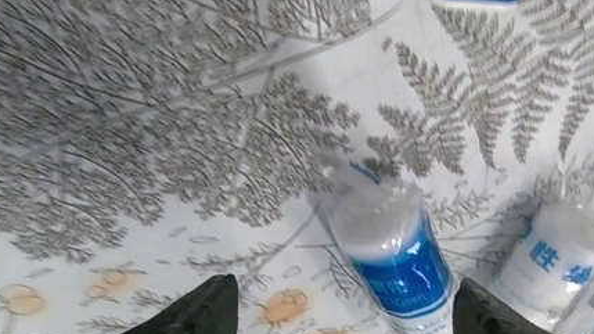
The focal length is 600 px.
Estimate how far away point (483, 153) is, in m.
0.215
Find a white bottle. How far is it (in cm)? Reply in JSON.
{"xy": [378, 221], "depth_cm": 18.0}
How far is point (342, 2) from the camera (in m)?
0.161
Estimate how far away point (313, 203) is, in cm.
20.7
